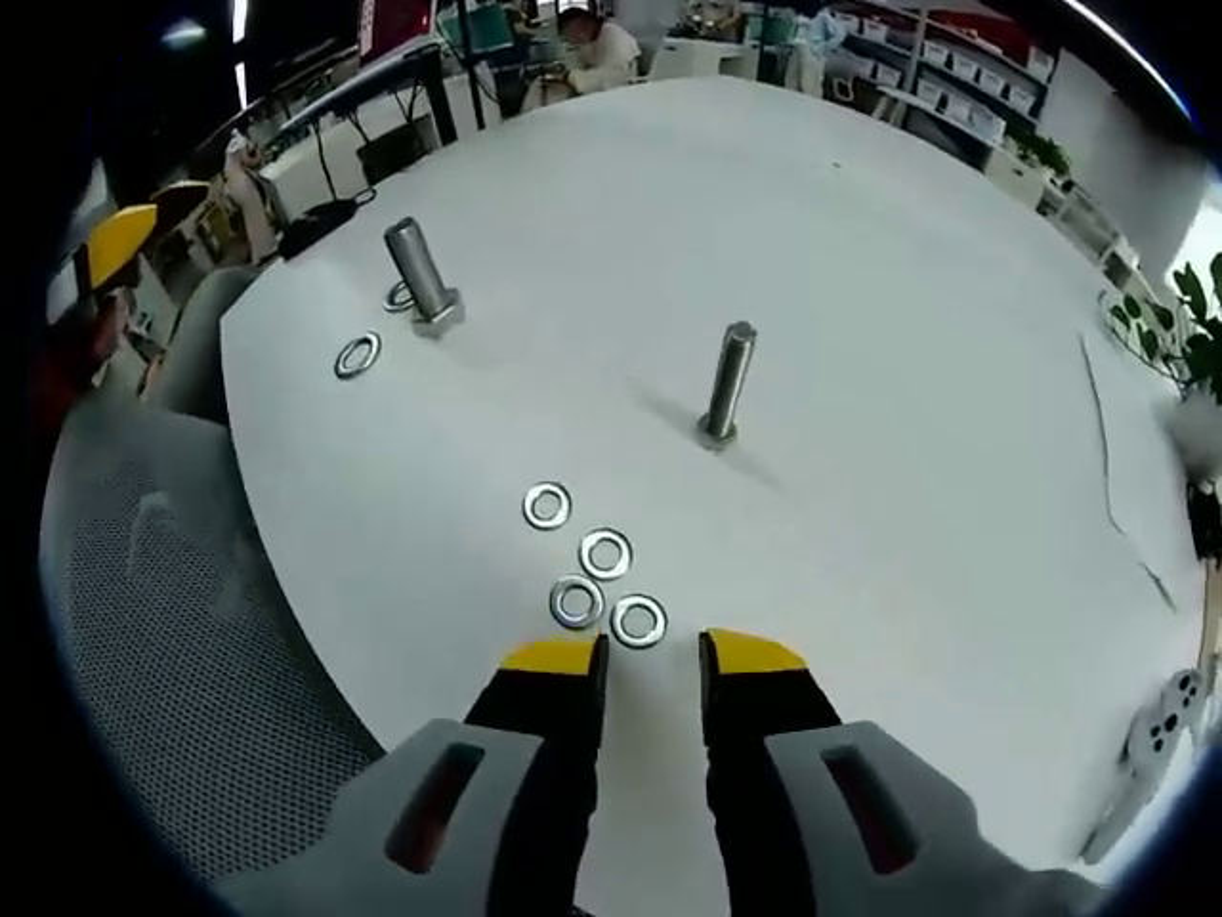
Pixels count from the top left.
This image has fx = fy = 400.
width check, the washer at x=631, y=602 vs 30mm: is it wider no
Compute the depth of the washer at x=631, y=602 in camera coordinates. about 134mm
